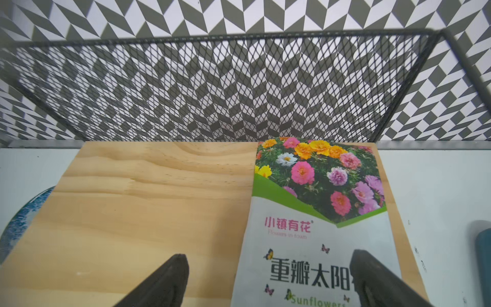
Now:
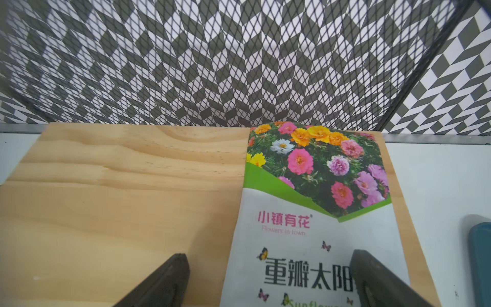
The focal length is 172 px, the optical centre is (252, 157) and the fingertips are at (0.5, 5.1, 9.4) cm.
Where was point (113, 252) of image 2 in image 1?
[139, 251]
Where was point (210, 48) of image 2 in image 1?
[218, 67]
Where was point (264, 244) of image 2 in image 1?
[270, 245]
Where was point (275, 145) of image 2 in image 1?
[280, 159]
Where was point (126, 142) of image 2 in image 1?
[149, 157]
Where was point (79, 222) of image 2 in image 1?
[110, 226]
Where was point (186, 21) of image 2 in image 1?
[197, 46]
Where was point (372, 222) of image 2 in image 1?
[368, 228]
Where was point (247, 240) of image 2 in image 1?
[255, 242]
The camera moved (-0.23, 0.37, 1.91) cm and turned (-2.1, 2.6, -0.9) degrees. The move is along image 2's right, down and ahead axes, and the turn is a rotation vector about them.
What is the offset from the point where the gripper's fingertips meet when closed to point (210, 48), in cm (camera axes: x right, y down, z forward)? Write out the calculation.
Same point in image 1: (218, 67)
Lens distortion: small
Corrected for the turn = (218, 67) rotated by (2.1, -2.6, 0.9) degrees = (211, 57)
Shift in y = 57 - 48 = 9 px, too small to triangulate
Estimated depth ≈ 24.5 cm
Right of the camera ≈ -6.0 cm
Down from the camera ≈ -14.6 cm
Offset = (right, down, depth) - fingertips = (-6.0, -14.6, 24.5) - (0.5, 5.1, 9.4) = (-6.5, -19.7, 15.1) cm
Is that point where the fingertips would close? no
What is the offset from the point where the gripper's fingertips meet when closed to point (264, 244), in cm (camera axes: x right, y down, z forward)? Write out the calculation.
Same point in image 1: (270, 245)
Lens distortion: small
Corrected for the turn = (270, 245) rotated by (2.1, -2.6, 0.9) degrees = (261, 237)
Shift in y = 237 - 244 = -7 px, too small to triangulate
Estimated depth ≈ 10.3 cm
Right of the camera ≈ 0.7 cm
Down from the camera ≈ 4.8 cm
Offset = (right, down, depth) - fingertips = (0.7, 4.8, 10.3) - (0.5, 5.1, 9.4) = (0.2, -0.3, 0.9) cm
Is that point where the fingertips would close? maybe
